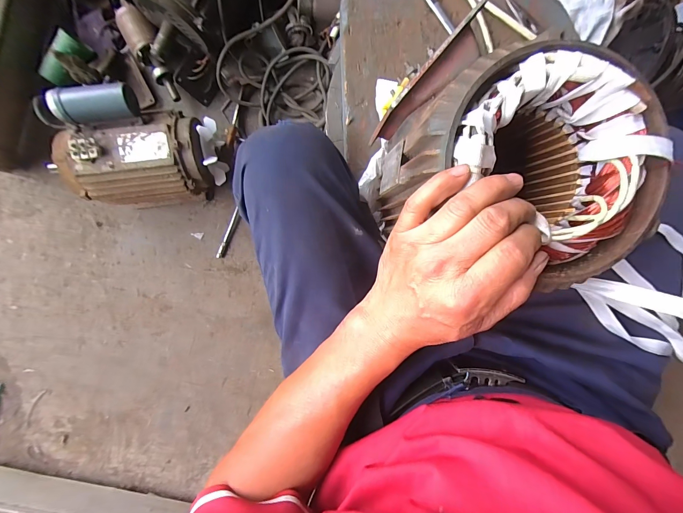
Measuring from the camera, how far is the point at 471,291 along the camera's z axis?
180 millimetres

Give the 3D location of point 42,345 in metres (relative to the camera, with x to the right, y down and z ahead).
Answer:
(-0.763, 0.227, 0.765)

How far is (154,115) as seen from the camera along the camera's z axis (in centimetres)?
56.4

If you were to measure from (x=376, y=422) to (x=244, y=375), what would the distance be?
22.48 inches

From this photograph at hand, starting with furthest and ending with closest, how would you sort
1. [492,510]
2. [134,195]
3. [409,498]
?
[134,195] → [409,498] → [492,510]

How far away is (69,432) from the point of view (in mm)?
770

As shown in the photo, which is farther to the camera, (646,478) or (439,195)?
(646,478)

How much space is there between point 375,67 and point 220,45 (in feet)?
1.32

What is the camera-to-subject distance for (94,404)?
29.80 inches

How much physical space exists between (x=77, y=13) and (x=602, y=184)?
0.95 m

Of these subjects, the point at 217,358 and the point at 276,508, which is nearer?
the point at 276,508

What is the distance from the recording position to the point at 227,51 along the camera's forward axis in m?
0.62

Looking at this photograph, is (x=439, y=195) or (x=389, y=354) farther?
(x=389, y=354)

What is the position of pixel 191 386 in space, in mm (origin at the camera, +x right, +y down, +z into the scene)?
(-384, 331, 769)

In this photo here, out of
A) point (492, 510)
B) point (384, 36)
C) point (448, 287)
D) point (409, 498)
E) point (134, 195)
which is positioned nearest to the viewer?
point (448, 287)

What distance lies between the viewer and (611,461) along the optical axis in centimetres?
22.8

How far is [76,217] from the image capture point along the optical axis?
0.70 metres

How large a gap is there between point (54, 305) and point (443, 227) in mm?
981

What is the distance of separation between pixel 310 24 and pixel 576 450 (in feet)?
2.73

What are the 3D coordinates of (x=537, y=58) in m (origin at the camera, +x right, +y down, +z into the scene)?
(0.132, -0.133, 0.202)

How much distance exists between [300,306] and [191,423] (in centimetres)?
69.4

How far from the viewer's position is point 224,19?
573 millimetres

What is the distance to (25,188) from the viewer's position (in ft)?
2.12
